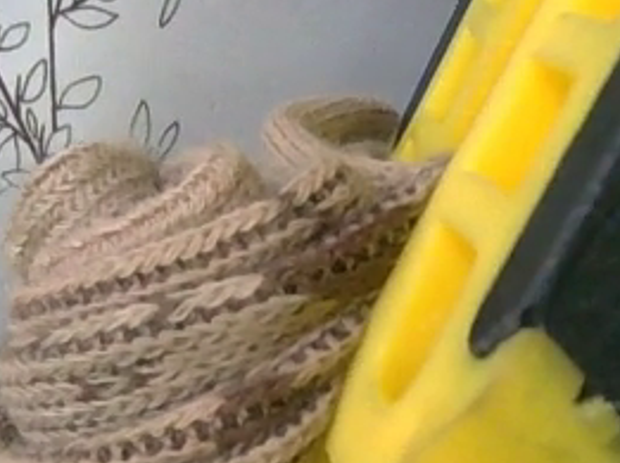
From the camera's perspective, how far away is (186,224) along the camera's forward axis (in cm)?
6.6

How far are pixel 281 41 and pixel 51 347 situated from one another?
0.194 ft

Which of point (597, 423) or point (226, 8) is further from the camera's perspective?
point (226, 8)

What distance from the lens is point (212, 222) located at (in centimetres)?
6.5

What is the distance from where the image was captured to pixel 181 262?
63 millimetres

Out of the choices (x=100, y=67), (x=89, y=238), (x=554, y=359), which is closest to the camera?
(x=554, y=359)

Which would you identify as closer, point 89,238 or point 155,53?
point 89,238

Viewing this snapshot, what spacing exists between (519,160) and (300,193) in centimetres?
1.9

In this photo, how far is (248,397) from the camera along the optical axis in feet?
0.203

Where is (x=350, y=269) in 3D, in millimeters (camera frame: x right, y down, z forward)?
(3, 3, 65)

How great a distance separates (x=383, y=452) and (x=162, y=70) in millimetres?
63

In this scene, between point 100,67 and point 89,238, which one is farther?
point 100,67

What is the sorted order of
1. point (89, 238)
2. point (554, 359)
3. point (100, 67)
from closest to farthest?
point (554, 359)
point (89, 238)
point (100, 67)

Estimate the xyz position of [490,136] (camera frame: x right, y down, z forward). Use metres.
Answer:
(0.010, -0.005, 0.054)

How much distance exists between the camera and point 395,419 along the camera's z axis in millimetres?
54

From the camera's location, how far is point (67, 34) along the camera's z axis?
99mm

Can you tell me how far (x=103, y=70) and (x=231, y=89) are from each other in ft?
0.051

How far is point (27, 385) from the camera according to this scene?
6.6cm

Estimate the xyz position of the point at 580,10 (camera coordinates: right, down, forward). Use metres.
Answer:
(0.014, -0.011, 0.049)

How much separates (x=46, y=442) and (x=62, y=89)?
0.150ft

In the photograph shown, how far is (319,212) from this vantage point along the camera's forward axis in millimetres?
65

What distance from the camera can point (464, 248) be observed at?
0.176 ft
